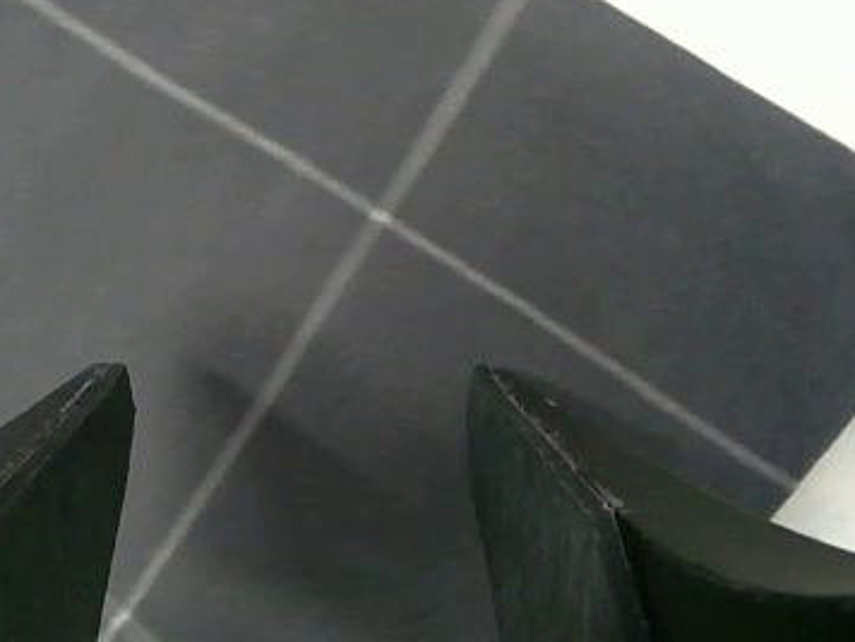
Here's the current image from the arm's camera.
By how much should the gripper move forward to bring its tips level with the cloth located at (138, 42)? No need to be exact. 5 centimetres
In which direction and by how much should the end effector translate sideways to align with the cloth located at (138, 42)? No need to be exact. left: 3 centimetres
